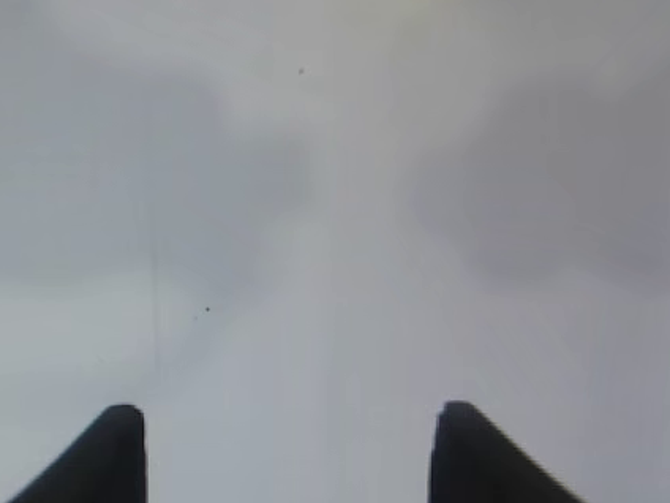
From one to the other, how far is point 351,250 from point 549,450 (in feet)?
0.297

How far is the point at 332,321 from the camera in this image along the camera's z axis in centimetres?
25.1

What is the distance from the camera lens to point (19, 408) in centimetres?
24.4

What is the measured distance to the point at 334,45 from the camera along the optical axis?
248 mm

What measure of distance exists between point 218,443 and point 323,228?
77mm

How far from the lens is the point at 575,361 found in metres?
0.258

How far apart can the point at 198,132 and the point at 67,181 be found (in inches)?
1.76

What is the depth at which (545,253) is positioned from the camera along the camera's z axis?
256mm

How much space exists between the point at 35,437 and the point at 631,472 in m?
0.192

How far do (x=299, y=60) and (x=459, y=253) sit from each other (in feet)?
0.262

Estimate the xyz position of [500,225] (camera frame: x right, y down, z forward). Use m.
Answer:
(0.052, -0.008, 0.254)

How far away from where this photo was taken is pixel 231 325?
0.249 m

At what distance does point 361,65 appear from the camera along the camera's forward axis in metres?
0.248

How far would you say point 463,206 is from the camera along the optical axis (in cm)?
25.3

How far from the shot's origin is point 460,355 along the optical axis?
0.255 m

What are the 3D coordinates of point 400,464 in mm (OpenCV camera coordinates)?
(21, 69, 255)

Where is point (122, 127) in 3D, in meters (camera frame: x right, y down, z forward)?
(-0.068, -0.040, 0.243)

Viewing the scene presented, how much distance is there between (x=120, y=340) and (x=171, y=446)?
38 mm
